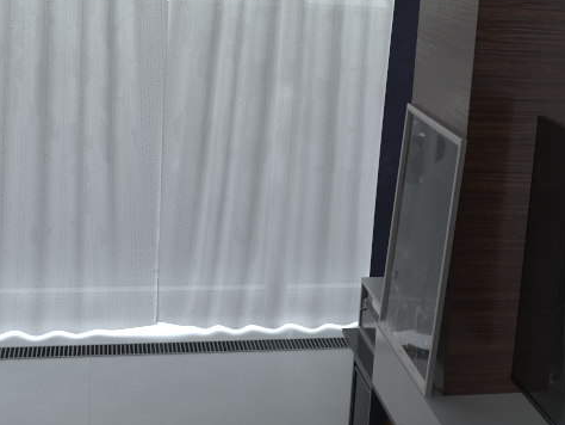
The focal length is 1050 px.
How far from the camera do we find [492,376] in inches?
113

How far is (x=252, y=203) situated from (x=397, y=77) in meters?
0.79

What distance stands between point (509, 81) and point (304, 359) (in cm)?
194

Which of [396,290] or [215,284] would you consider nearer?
[396,290]

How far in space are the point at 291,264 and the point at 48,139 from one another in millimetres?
1124

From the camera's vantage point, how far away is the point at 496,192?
2.71 m

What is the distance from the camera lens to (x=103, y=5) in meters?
4.06

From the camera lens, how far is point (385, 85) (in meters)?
4.31

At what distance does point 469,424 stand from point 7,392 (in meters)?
1.88

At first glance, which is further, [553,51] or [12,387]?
[12,387]

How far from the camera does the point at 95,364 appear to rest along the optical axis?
4.16 metres

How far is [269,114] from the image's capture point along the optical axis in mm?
4262

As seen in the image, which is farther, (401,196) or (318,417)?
(318,417)

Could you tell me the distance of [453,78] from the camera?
2750 millimetres

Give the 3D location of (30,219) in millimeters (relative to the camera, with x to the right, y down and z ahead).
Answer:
(-982, 18, 4259)

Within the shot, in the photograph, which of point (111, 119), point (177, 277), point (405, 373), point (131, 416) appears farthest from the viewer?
point (177, 277)

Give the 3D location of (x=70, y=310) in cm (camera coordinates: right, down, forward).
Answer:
(-84, 39, 438)

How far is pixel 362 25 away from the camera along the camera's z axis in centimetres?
424

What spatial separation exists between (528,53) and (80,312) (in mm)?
2396

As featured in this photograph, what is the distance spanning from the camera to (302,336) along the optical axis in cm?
451

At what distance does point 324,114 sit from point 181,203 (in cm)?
68

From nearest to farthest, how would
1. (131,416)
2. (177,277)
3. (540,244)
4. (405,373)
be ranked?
1. (540,244)
2. (405,373)
3. (131,416)
4. (177,277)

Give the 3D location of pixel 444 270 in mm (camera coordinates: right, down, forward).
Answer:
(419, 150, 2737)
